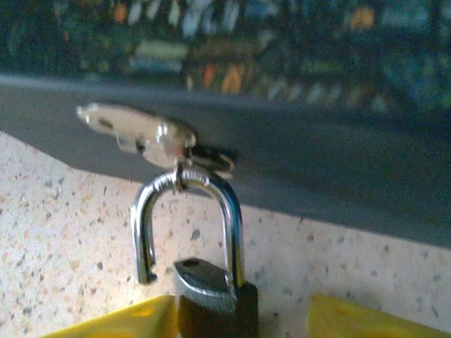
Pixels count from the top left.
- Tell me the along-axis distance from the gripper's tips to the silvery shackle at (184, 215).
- 0.034 m forward.
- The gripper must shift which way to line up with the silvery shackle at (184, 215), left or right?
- The silvery shackle at (184, 215)? left.
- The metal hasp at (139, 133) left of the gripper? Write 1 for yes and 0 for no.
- 1
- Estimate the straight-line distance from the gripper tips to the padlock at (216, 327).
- Around 0.013 m to the padlock at (216, 327).
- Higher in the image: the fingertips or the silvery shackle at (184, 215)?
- The silvery shackle at (184, 215) is higher in the image.
